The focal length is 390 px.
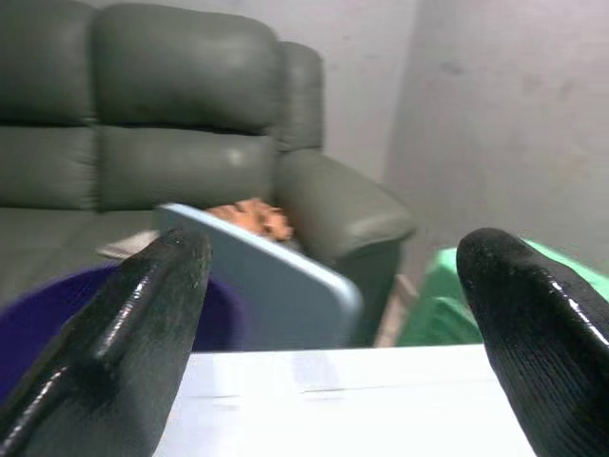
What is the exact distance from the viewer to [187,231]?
94mm

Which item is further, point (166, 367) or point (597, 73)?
point (597, 73)

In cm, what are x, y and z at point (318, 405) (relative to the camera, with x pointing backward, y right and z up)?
(-19.2, 0.8, -9.1)

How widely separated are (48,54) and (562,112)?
49.73 inches

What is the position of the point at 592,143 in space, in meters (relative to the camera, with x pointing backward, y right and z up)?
(-0.786, 0.597, 0.164)

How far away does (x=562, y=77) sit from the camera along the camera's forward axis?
836 mm

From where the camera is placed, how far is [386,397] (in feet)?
0.672

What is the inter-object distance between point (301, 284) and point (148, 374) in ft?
1.487

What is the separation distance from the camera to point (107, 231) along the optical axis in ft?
3.032

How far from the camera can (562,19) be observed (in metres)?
0.840

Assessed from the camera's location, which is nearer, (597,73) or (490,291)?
(490,291)

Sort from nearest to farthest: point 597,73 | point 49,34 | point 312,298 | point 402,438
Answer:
point 402,438, point 312,298, point 597,73, point 49,34

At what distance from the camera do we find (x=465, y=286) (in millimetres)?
96

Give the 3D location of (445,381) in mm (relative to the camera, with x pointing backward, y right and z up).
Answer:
(-221, 83, -92)

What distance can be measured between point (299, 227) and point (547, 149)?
598mm

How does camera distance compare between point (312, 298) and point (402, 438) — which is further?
point (312, 298)

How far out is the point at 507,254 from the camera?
8.1 centimetres

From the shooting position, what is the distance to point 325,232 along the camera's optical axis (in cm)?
86.5

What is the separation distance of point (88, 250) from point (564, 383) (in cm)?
94.4

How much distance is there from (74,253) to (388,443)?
0.855 m

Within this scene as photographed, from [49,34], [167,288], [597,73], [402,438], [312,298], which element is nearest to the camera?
[167,288]

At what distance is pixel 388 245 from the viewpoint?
33.42 inches

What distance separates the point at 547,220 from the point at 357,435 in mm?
868
